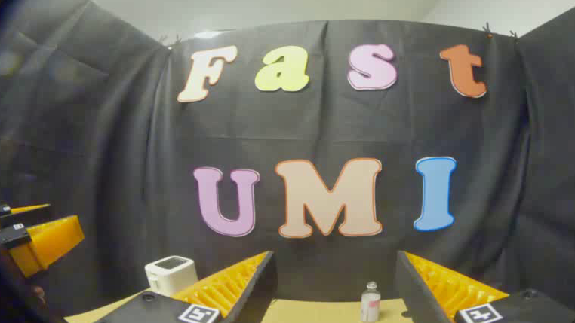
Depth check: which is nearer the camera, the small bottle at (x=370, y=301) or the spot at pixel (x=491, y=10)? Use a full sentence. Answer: Looking at the small bottle at (x=370, y=301) and the spot at pixel (x=491, y=10), the camera sits closer to the small bottle at (x=370, y=301).
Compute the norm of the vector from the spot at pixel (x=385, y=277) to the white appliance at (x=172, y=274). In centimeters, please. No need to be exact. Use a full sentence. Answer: The white appliance at (x=172, y=274) lies at a distance from the spot at pixel (x=385, y=277) of about 77 cm.
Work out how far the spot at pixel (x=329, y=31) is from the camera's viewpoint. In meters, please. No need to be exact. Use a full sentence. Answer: The spot at pixel (x=329, y=31) lies at roughly 0.92 m from the camera.
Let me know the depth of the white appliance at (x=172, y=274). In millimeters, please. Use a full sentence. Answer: The distance between the lens and the white appliance at (x=172, y=274) is 688 mm.
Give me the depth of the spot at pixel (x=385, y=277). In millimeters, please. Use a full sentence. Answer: Along the camera's viewing axis, the spot at pixel (x=385, y=277) is 750 mm out.
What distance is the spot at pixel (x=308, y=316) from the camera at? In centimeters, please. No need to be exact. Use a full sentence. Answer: Relative to the camera, the spot at pixel (x=308, y=316) sits at a depth of 69 cm.
